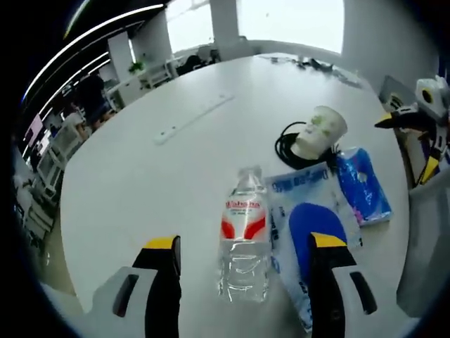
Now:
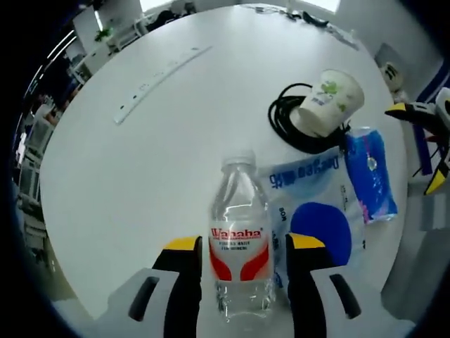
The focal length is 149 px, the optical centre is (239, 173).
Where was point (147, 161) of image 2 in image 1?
[182, 172]
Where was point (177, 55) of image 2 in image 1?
[207, 101]
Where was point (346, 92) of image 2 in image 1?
[329, 121]
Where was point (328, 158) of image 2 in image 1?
[318, 170]
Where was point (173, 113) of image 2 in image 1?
[205, 142]
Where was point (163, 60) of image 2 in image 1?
[196, 103]
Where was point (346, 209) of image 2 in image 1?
[339, 211]
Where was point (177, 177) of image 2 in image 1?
[205, 184]
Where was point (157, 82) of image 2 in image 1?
[192, 120]
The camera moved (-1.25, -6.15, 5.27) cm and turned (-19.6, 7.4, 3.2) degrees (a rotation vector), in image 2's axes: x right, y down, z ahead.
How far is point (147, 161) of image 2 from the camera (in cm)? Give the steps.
Same point in image 1: (182, 172)
Lens distortion: too large to triangulate
Estimated depth ≈ 17.3 cm
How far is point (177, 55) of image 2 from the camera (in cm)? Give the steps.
Same point in image 1: (207, 101)
Lens distortion: too large to triangulate
Estimated depth ≈ 26.2 cm
